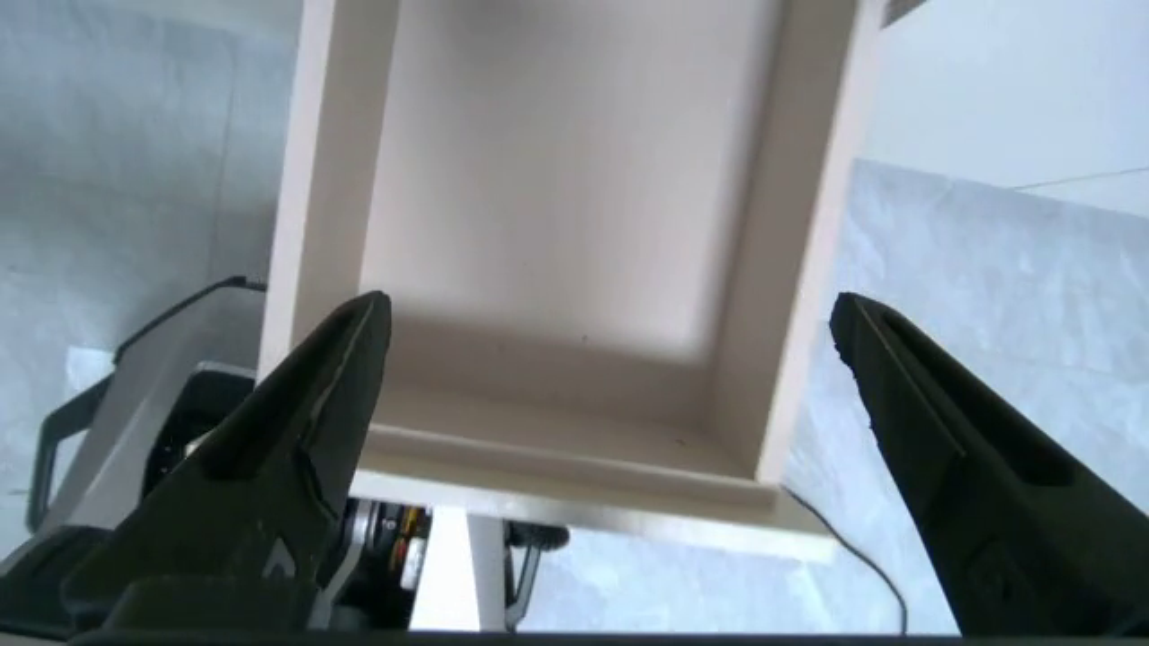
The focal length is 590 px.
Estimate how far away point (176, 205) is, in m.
0.825
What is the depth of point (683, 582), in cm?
98.7
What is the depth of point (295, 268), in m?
0.371
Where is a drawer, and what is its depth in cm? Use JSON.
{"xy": [568, 160], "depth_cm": 51.8}
